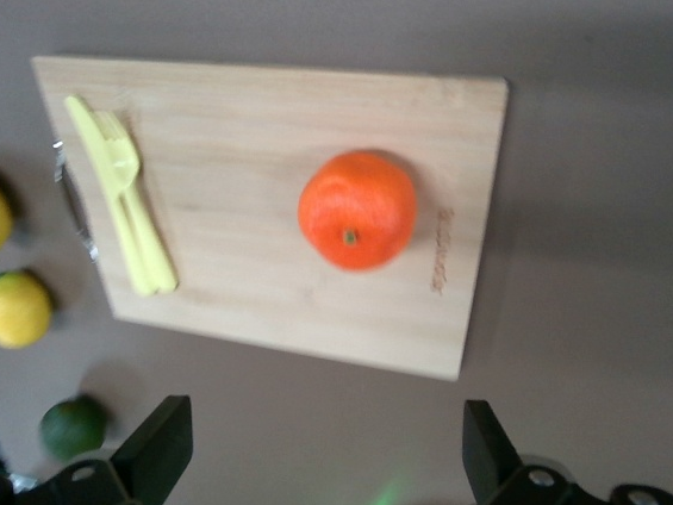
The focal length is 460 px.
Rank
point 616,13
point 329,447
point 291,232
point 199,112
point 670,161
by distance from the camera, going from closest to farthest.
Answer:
point 616,13
point 670,161
point 199,112
point 291,232
point 329,447

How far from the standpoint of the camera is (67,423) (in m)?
0.544

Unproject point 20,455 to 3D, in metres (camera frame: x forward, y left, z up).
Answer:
(0.696, 0.463, -0.298)

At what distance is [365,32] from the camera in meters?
0.282

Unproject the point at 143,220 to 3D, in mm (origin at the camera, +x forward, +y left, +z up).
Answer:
(379, 156, 26)

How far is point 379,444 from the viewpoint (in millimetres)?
473

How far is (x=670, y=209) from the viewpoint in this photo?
0.284 metres

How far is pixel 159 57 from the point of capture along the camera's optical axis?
1.067ft

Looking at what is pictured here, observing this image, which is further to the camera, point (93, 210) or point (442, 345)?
point (93, 210)

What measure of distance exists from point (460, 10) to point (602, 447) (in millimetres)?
380

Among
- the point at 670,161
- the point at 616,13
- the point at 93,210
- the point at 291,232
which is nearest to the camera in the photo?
the point at 616,13

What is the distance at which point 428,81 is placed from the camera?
273mm

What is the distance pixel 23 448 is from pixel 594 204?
2.614ft

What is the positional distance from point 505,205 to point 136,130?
27.2cm

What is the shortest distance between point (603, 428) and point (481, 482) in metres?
0.335

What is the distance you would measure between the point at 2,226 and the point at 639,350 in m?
0.548

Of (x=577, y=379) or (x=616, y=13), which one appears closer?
(x=616, y=13)

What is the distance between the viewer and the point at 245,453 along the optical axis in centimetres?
54.2

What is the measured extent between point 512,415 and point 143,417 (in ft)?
1.381

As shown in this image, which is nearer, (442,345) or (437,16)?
(437,16)

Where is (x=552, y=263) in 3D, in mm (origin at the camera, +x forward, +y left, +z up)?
(324, -155, -8)

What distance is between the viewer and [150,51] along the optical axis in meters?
0.325

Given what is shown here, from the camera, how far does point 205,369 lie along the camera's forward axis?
0.484 m
